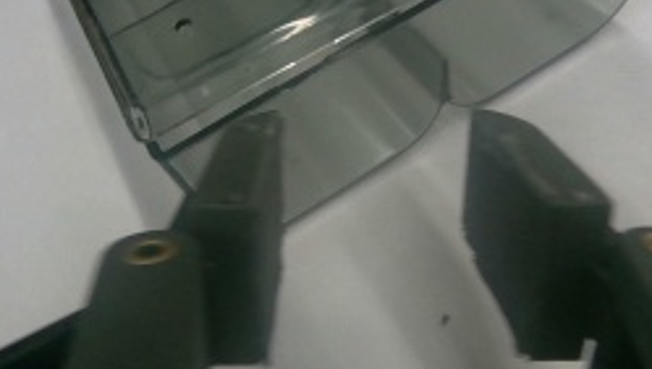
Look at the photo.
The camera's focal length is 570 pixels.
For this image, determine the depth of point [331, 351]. ~4.8 inches
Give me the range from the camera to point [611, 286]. ~2.7 inches
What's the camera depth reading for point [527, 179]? ~3.0 inches
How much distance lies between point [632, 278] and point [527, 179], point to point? ~0.7 inches
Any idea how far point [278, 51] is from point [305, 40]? ~0.2 inches
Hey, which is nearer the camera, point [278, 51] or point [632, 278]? point [632, 278]
